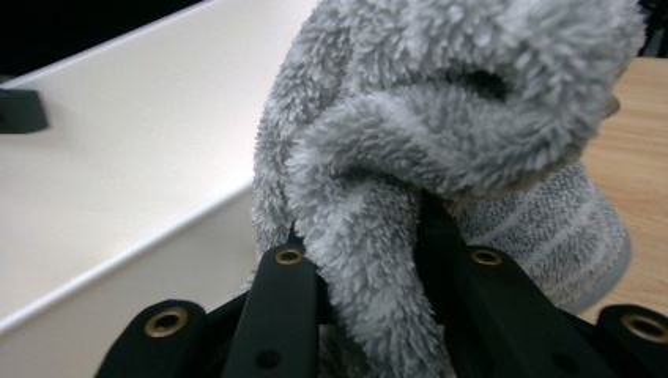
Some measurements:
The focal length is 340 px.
the spot at pixel (x=366, y=248) depth value:
7.0 cm.
the spot at pixel (x=448, y=104) depth value:
6.5 cm.
the spot at pixel (x=369, y=144) depth value:
6.8 cm.
the spot at pixel (x=129, y=205) depth value:
28.4 cm.
the spot at pixel (x=514, y=277) depth value:
6.6 cm.
the spot at pixel (x=515, y=241) depth value:
10.7 cm.
